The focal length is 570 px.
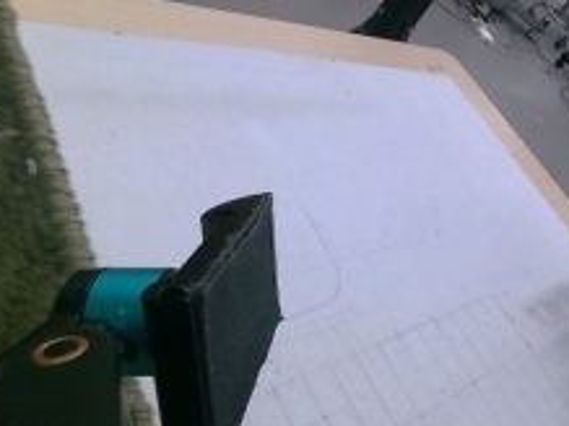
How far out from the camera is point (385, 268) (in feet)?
1.260

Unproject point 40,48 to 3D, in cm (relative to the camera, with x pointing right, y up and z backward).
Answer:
(-14.2, 9.8, -36.4)

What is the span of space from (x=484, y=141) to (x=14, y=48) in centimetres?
50.0

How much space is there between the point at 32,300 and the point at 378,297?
234mm

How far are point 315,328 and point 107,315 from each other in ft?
0.823

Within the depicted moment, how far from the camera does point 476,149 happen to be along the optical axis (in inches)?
22.19

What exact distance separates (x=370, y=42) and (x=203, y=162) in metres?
0.341

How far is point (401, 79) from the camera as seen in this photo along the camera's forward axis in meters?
0.581

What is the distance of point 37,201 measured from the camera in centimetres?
16.1

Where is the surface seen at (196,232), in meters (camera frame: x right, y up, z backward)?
(-0.047, -0.011, -0.328)

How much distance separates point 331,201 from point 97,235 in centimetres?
16.1

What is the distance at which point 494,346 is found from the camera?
38.7 centimetres

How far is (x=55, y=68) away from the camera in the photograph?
358mm

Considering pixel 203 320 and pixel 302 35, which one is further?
pixel 302 35

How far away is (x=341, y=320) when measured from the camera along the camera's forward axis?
0.335 m

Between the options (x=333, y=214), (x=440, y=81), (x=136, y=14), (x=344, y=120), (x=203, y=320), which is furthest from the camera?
(x=440, y=81)

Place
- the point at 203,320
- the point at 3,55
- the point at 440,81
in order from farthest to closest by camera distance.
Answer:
the point at 440,81
the point at 3,55
the point at 203,320

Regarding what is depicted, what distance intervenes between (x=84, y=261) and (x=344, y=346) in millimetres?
206

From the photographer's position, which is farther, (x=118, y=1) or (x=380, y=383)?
(x=118, y=1)

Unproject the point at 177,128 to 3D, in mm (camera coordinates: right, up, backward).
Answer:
(-65, 53, -374)

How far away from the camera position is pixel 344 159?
1.444 ft

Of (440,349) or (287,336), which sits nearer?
(287,336)

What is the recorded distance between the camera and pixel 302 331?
0.318 meters
